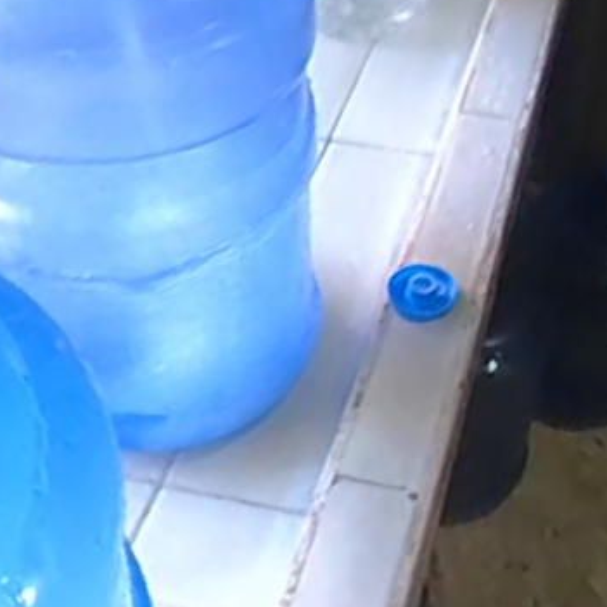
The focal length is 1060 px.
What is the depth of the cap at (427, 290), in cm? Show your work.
Opposite edges: (387, 293), (459, 293)
True span: about 5.9 cm
Span in pixels = 459 - 387 = 72 px
Distance from the camera = focal length * true span / span in pixels = 1060 * 5.9 / 72 = 86.9 cm
